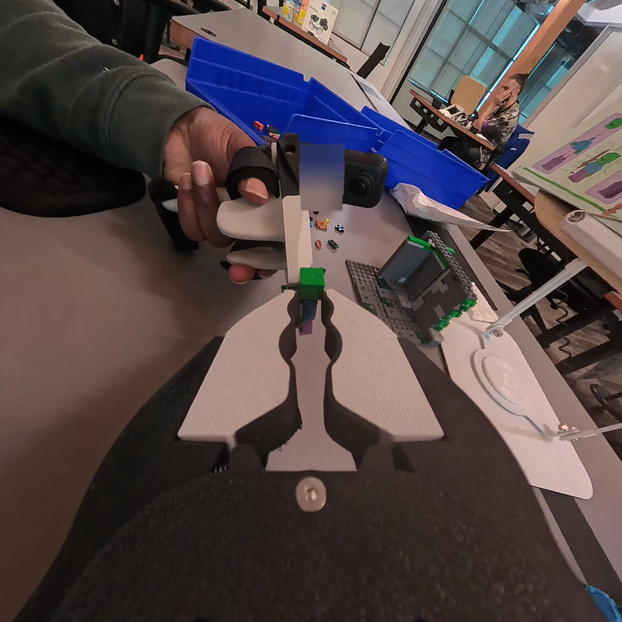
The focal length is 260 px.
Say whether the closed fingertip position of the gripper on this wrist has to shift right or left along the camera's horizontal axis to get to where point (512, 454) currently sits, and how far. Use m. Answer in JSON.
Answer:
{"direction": "right", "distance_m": 0.046}

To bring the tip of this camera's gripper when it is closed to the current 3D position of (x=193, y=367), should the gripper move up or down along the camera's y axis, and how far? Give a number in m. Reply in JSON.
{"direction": "down", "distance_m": 0.026}

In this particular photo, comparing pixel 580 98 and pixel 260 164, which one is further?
pixel 580 98

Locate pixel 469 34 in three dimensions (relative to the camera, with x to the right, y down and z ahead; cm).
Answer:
(300.9, -523.5, 494.1)

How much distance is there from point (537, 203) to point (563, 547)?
33.5 centimetres

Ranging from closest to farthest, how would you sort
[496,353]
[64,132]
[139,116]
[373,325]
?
[373,325] < [139,116] < [64,132] < [496,353]

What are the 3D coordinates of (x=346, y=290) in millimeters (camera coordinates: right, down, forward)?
(43, -25, 321)

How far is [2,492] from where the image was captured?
120mm

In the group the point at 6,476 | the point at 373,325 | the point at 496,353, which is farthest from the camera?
the point at 496,353

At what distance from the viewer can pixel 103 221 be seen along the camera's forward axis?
236 mm

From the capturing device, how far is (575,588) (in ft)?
0.137

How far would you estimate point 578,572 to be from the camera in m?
0.213

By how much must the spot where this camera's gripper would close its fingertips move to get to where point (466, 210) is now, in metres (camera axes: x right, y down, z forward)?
(2.339, -1.505, 3.769)

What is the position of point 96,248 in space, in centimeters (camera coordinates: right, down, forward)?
(-17.9, -5.2, 21.7)

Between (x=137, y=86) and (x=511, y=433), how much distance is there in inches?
18.81

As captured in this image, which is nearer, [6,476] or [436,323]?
[6,476]

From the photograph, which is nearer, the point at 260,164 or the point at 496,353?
the point at 260,164

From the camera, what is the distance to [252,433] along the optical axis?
65mm

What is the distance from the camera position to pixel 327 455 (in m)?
0.190

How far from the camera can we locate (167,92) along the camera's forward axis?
0.217 meters

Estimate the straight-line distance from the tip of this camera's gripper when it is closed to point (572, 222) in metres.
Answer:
0.282

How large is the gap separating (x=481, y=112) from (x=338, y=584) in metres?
4.503

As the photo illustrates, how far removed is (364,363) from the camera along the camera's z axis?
0.084 meters

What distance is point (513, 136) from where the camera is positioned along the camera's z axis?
3159mm

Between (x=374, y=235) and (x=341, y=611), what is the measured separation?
0.459 meters

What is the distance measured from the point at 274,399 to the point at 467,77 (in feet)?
12.242

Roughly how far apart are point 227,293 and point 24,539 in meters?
0.182
